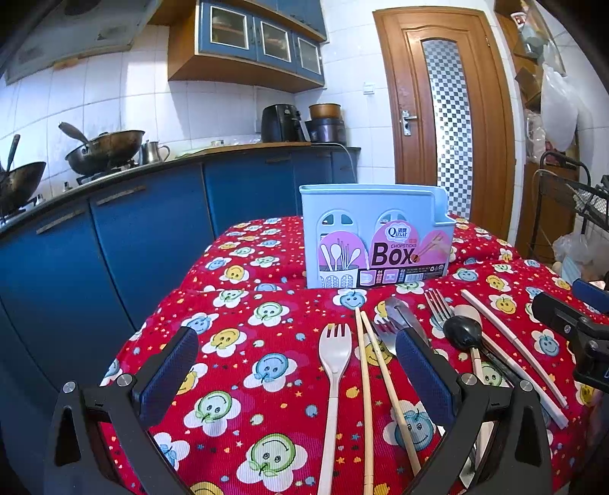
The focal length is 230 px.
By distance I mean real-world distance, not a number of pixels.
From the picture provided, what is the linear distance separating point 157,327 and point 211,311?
6.5cm

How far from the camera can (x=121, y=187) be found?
0.475m

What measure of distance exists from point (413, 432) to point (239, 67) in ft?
4.813

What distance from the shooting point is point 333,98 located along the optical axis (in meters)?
1.465

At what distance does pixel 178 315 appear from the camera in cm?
23.1

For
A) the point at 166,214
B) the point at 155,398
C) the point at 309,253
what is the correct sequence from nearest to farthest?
1. the point at 155,398
2. the point at 309,253
3. the point at 166,214

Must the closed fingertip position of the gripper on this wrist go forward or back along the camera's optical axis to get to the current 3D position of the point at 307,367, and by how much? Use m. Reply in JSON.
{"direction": "forward", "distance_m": 0.035}

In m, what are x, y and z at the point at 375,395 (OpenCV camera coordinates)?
(0.051, 0.091, 0.134)

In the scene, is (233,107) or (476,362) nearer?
(476,362)

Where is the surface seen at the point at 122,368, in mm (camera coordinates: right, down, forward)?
(-161, 98, 152)

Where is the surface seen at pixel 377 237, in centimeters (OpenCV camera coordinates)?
(8.1, -2.4, 23.5)

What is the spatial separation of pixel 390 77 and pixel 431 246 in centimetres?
159.7

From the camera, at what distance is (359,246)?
0.239 m

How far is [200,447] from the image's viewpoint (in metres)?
0.102

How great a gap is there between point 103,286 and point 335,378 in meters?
0.652

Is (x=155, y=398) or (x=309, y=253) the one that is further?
(x=309, y=253)

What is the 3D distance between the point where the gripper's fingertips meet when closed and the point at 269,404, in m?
0.066

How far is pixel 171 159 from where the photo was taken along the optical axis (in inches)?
39.64

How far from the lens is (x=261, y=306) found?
243 millimetres

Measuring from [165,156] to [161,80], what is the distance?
47.3 centimetres

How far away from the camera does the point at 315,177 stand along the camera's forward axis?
1198 millimetres

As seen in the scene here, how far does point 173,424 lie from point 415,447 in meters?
0.156

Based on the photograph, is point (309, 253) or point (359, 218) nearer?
point (359, 218)

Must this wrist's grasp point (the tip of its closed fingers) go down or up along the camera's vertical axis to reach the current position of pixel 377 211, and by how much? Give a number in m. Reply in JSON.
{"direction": "up", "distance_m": 0.085}

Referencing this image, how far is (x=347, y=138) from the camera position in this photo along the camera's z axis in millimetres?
1560

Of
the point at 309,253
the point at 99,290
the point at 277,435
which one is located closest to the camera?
the point at 277,435

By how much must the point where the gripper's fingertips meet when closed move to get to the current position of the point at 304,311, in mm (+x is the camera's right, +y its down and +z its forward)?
(5, 16, 100)
